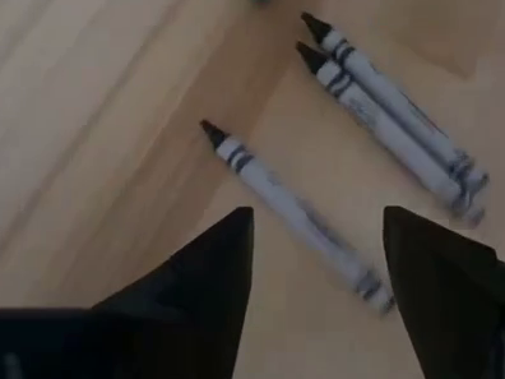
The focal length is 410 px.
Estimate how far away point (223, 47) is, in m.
0.15
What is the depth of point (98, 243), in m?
0.14
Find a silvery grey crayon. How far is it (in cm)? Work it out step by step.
Pixel: (309, 227)
Endpoints: (203, 120), (391, 307)
Size in the image = sqrt((391 - 203)^2 + (307 - 120)^2) = 265 px
Real size ≈ 9.2 cm
Depth = focal length * real size / size in the image = 410 * 9.2 / 265 = 14.2 cm
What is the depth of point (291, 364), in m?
0.14
